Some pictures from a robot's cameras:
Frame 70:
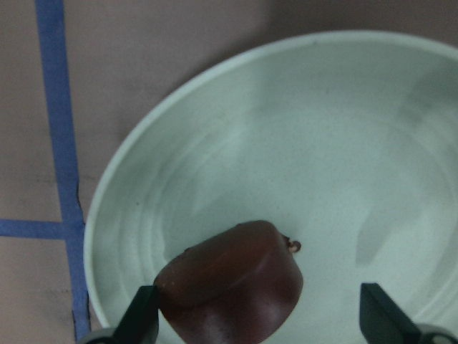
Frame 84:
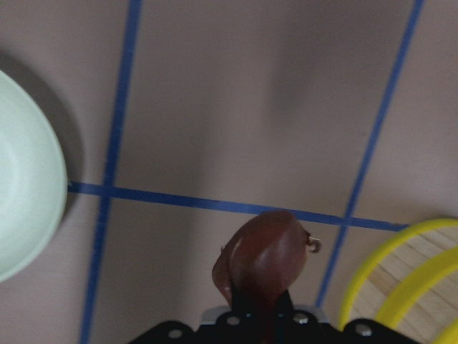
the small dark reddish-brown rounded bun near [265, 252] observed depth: 4.9 in
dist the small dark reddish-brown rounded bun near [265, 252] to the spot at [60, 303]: 10.8 in
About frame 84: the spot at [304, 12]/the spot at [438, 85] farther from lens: the spot at [438, 85]
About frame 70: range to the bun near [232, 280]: 5.0 in
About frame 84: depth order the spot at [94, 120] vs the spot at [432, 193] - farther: the spot at [432, 193]
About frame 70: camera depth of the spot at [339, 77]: 4.8 in
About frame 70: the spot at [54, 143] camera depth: 5.6 in
